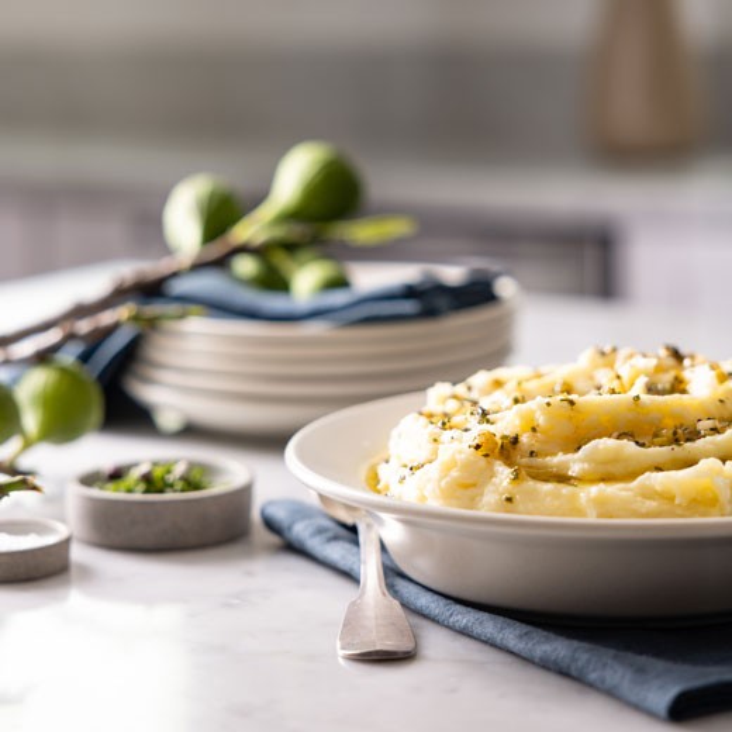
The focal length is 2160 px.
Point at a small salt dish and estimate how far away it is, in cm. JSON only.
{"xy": [162, 511], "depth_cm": 92.1}
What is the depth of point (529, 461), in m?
0.824
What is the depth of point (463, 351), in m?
1.115
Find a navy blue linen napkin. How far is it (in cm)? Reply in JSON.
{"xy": [293, 310], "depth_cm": 109.6}
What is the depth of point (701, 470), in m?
0.797
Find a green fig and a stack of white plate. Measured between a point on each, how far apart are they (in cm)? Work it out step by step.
Green fig: pixel (306, 189), depth ≈ 113.0 cm
Stack of white plate: pixel (313, 359), depth ≈ 107.6 cm
Difference in the image plane ≈ 8.9 cm
Depth difference = 113.0 - 107.6 = 5.4 cm
Straight-line distance = √(difference in the image plane² + depth difference²) = √(8.9² + 5.4²) = 10.4 cm
